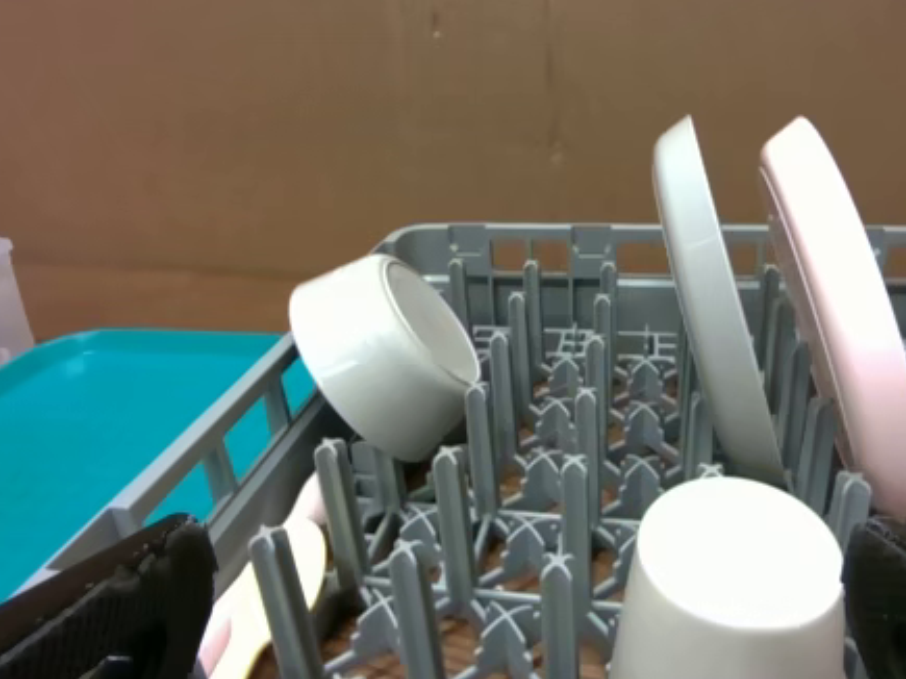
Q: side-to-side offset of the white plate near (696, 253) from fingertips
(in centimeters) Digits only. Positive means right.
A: +6.4
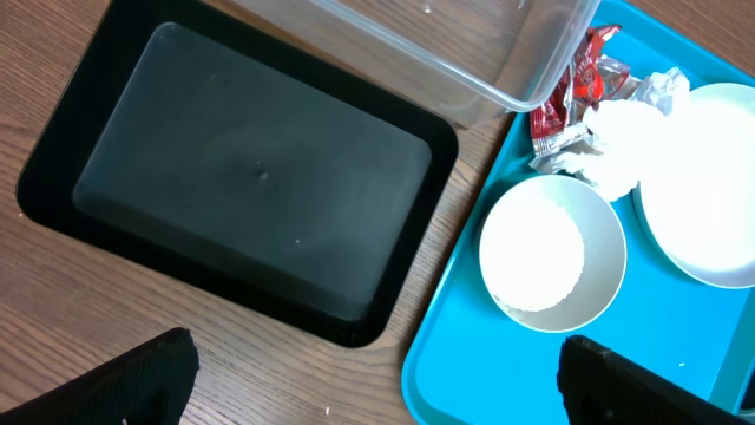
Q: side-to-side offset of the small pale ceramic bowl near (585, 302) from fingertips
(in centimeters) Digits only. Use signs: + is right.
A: +16.8
